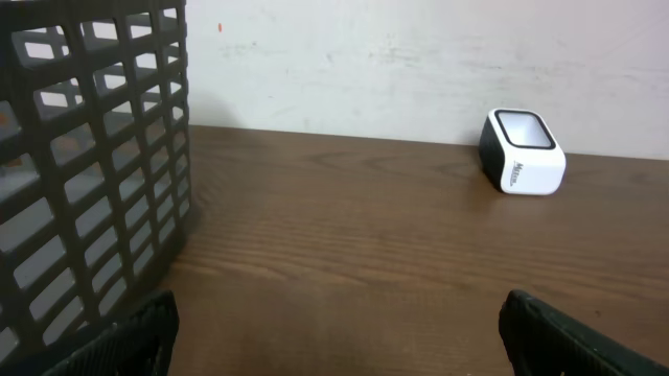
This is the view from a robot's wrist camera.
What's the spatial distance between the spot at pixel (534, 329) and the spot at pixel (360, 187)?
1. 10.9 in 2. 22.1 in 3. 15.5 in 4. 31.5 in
3.
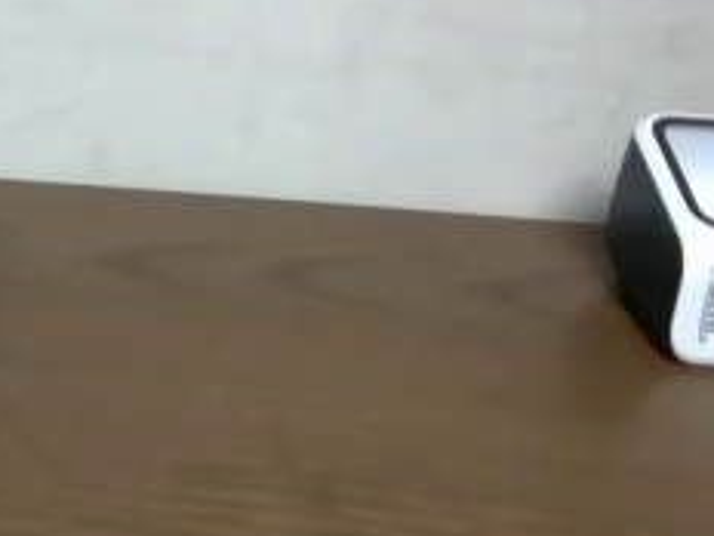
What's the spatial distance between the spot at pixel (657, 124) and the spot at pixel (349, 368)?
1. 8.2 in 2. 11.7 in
1.
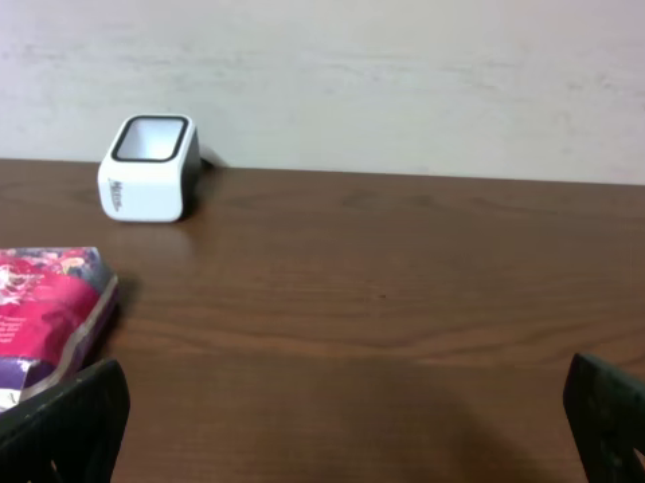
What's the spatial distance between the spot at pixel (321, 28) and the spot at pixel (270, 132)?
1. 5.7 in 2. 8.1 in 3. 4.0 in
1.
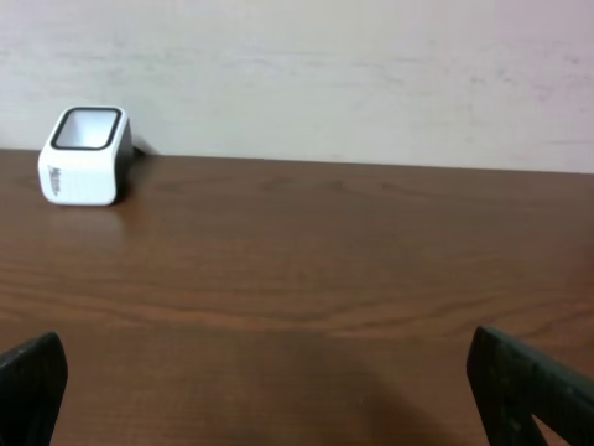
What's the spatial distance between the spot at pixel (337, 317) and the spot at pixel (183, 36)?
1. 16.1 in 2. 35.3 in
1.
